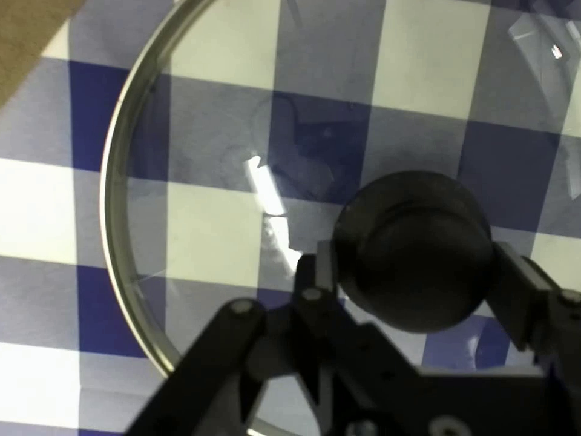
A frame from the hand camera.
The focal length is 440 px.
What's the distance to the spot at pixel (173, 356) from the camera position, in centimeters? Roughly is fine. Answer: Approximately 22 centimeters.
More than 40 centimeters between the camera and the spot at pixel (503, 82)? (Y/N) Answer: N.
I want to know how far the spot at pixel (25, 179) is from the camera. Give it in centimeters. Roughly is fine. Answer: Approximately 20 centimeters.
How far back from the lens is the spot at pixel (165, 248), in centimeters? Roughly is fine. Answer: Approximately 21 centimeters.
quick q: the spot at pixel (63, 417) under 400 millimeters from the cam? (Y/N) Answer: Y.
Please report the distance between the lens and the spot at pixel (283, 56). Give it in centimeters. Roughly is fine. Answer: Approximately 18 centimeters.
